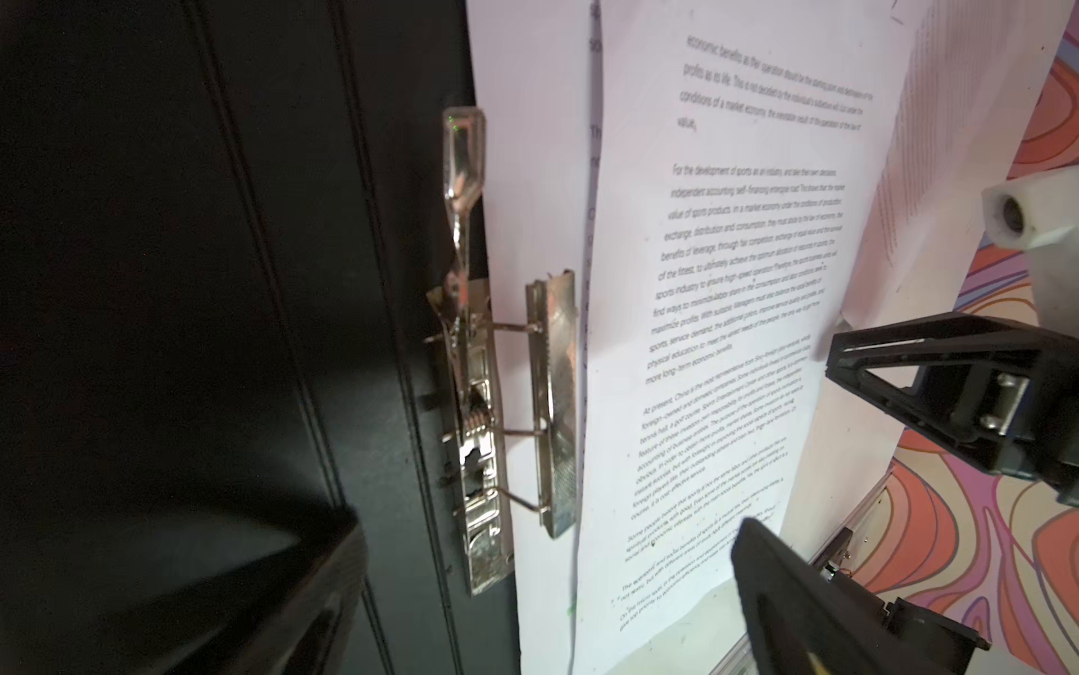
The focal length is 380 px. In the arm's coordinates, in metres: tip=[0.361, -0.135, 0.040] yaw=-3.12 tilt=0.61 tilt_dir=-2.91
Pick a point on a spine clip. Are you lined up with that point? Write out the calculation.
Spine clip: at (485, 409)
Going straight down, the gripper lands at: (493, 490)
Offset right in the picture ≈ -0.002 m
Offset up in the picture ≈ 0.028 m
Picture right, in the arm's axes = (cos(yaw), sin(yaw)) = (cos(-3.12), sin(-3.12)) = (-1.000, -0.022)
Picture up, in the arm's axes = (-sin(yaw), cos(yaw)) = (0.022, -1.000)
Move = offset right × picture right + offset up × picture up = -0.002 × (-1.000, -0.022) + 0.028 × (0.022, -1.000) = (0.003, -0.028) m
Goal = tip + move = (0.361, -0.135) + (0.003, -0.028) = (0.364, -0.163) m
Distance to move = √(0.003² + (-0.028)²) = 0.028 m
Lined up (within 0.02 m)? 0.028 ≥ 0.02, so no
